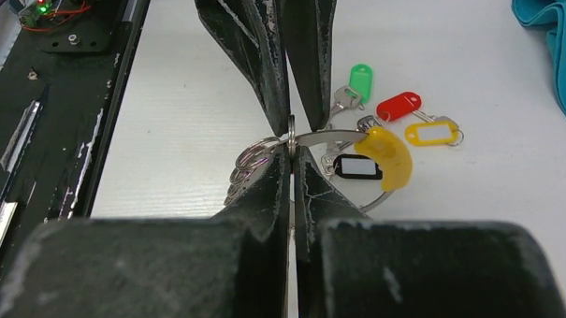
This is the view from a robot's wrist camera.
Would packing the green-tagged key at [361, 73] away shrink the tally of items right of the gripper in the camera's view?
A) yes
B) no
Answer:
A)
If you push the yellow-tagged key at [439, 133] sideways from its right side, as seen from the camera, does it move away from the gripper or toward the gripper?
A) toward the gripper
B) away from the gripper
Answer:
A)
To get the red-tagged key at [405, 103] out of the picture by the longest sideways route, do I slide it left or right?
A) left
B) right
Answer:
A)
